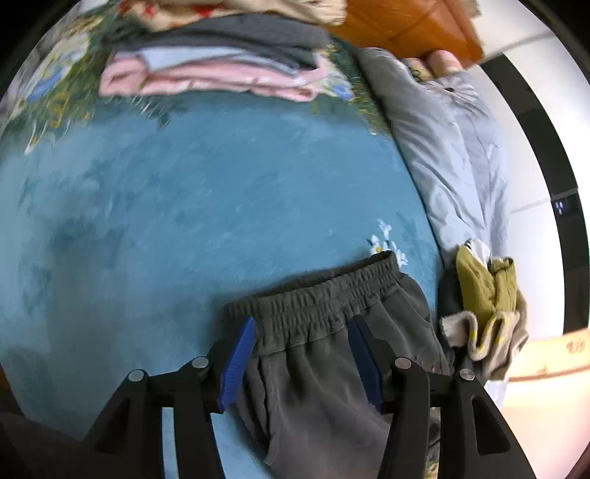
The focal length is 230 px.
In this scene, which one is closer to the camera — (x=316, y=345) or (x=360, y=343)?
(x=360, y=343)

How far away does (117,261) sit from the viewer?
139 mm

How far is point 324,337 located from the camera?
0.195m

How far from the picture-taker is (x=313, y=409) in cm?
16.6

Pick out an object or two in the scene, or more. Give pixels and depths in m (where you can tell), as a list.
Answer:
- dark grey trousers (325, 368): 0.184 m
- orange wooden headboard (405, 26)
- plush blue blanket (192, 206): 0.185 m
- pale grey-blue quilt (453, 162): 0.412 m

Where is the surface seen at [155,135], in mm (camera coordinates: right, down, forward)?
(-143, -126, 170)

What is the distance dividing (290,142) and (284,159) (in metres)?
0.035

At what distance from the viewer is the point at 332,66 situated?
40.3cm

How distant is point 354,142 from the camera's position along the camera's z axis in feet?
1.168

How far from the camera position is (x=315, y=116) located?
1.030ft

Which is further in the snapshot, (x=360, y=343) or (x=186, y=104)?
(x=186, y=104)

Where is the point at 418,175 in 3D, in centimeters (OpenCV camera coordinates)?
(27.4, -19.2, 43.9)

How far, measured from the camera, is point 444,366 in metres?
0.325

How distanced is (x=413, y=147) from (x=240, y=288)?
488mm

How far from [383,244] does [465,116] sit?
0.730 metres

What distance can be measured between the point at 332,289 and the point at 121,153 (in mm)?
246

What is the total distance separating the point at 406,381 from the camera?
0.062m

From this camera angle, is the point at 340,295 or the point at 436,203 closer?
the point at 340,295
